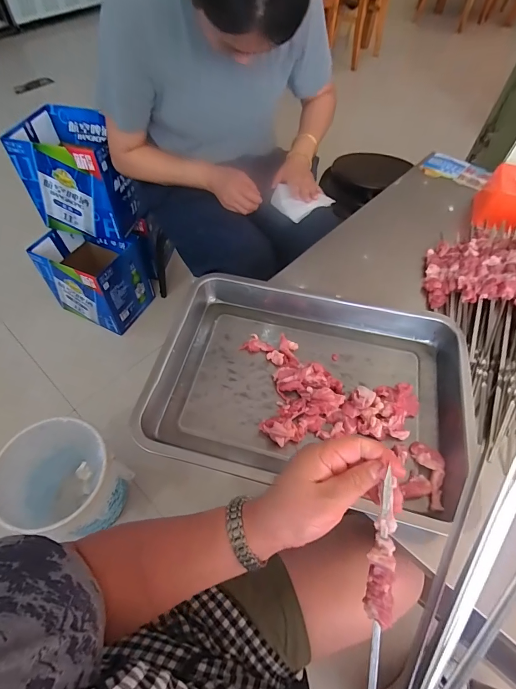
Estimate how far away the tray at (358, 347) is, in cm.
46.4
